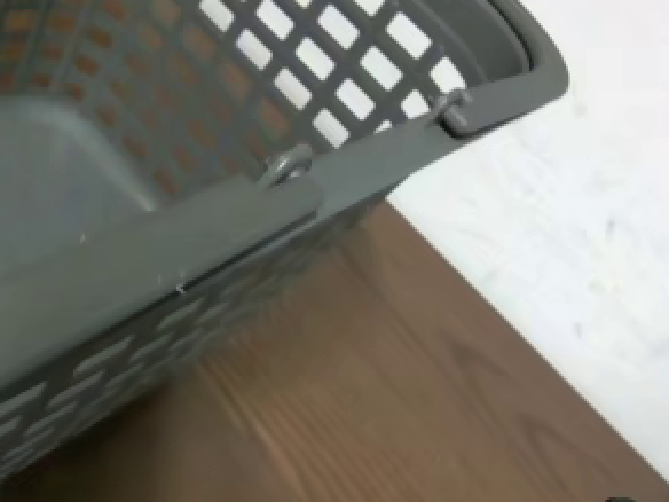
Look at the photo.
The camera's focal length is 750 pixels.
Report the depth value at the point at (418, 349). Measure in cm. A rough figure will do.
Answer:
64 centimetres
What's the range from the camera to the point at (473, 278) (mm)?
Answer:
754 millimetres
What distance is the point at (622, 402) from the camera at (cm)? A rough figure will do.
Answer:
72 centimetres
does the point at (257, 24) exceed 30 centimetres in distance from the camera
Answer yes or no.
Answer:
yes
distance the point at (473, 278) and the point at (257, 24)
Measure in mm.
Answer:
393 millimetres
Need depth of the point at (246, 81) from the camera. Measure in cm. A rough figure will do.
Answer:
46 centimetres
